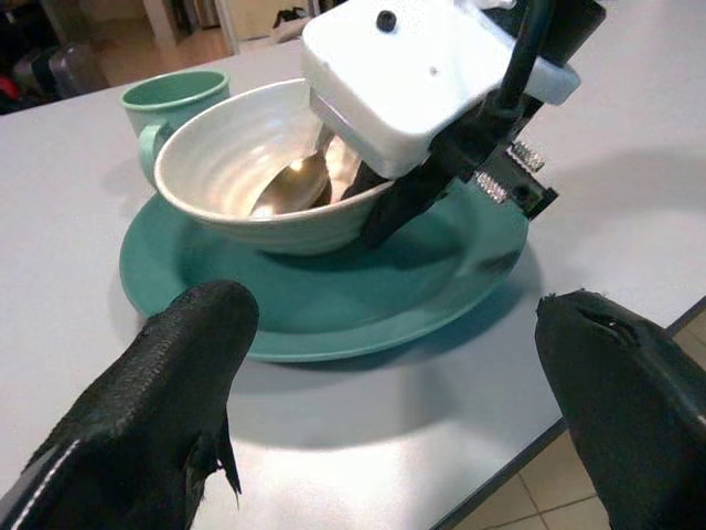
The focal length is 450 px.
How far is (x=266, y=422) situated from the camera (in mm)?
183

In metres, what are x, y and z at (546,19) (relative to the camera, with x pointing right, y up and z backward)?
(0.046, 0.060, -0.109)

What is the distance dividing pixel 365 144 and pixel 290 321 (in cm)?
10.7

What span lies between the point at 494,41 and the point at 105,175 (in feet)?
1.145

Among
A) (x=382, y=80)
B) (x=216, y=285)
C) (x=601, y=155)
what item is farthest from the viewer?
(x=601, y=155)

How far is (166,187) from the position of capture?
0.688 ft

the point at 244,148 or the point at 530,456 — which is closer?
the point at 530,456

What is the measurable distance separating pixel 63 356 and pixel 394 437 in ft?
0.560

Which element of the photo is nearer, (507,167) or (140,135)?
(507,167)

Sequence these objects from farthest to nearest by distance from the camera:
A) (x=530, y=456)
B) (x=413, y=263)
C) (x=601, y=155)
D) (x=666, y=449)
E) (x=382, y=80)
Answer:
(x=601, y=155)
(x=413, y=263)
(x=530, y=456)
(x=382, y=80)
(x=666, y=449)

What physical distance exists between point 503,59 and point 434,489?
148 mm

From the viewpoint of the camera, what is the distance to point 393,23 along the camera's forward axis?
0.437ft

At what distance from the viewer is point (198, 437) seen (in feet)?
0.232

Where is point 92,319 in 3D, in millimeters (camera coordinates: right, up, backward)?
(-143, -29, -240)

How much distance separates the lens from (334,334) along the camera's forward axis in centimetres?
19.2

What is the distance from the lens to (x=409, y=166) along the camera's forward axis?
14.8 centimetres

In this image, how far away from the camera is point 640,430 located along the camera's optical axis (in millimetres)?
67

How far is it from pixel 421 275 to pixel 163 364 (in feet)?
0.599

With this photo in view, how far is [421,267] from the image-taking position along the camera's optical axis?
240 millimetres

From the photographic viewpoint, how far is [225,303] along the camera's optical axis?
86 mm

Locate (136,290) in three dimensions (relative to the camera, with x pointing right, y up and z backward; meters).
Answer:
(-0.107, -0.012, -0.217)

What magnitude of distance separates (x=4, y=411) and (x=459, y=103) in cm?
23.4

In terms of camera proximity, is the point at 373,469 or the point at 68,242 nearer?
the point at 373,469
